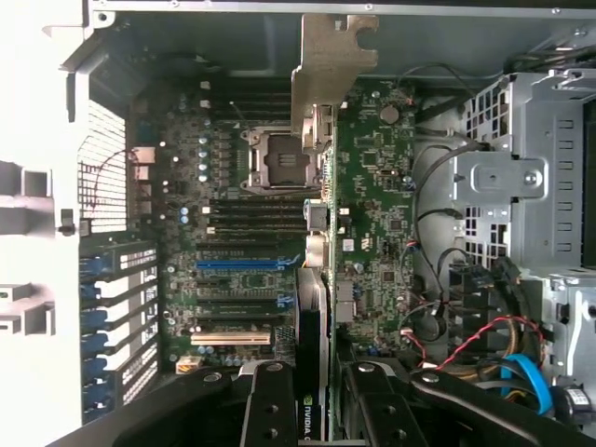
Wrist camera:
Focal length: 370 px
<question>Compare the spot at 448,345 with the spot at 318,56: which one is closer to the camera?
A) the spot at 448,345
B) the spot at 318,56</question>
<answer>B) the spot at 318,56</answer>
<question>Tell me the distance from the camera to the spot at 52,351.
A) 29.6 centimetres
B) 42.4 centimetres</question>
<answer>B) 42.4 centimetres</answer>
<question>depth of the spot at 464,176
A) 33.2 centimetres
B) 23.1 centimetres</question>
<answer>A) 33.2 centimetres</answer>
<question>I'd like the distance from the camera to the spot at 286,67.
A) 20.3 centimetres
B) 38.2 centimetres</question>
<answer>B) 38.2 centimetres</answer>
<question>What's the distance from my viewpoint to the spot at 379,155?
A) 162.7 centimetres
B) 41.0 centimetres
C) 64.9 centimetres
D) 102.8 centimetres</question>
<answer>B) 41.0 centimetres</answer>
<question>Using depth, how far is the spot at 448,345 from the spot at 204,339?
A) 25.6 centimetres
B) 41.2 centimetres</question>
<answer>A) 25.6 centimetres</answer>
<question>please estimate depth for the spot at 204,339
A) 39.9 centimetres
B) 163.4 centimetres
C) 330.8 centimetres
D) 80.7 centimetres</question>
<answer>A) 39.9 centimetres</answer>
